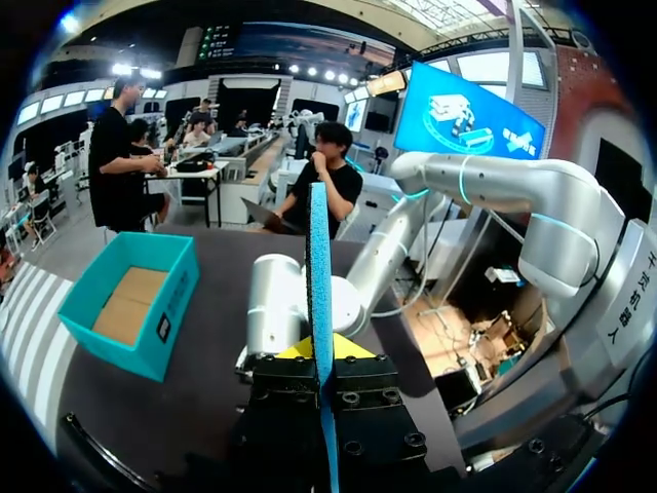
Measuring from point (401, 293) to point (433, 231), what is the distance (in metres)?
0.665

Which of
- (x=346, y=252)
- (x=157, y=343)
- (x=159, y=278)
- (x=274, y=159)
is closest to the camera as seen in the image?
(x=157, y=343)

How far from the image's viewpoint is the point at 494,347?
4.758 feet

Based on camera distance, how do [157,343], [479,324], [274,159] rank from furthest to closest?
[274,159] > [479,324] > [157,343]

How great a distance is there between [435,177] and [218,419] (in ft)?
2.169

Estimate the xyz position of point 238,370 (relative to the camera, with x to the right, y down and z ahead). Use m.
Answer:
(-0.160, 0.215, 0.329)

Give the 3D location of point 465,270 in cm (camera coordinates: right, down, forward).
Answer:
(120.5, 16.5, 160.6)

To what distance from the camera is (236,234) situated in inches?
32.96

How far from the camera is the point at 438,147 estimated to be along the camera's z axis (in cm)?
111.2

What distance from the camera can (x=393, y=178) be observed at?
50.5 centimetres

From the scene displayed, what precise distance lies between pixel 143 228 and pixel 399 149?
2.154 meters

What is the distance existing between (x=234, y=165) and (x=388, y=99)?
4436 mm

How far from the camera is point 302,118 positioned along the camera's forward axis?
251.1 cm

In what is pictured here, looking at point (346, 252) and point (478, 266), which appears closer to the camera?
point (346, 252)

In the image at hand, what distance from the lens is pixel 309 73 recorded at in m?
4.344

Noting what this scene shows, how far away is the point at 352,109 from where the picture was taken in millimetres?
4781

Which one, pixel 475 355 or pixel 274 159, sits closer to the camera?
pixel 475 355

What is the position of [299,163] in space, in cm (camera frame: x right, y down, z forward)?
(-29.7, -95.2, 221.2)

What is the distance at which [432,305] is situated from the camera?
1.846 m

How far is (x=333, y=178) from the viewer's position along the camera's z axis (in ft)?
4.471

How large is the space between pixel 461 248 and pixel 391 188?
1.043 metres

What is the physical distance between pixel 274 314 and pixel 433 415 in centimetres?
44.0
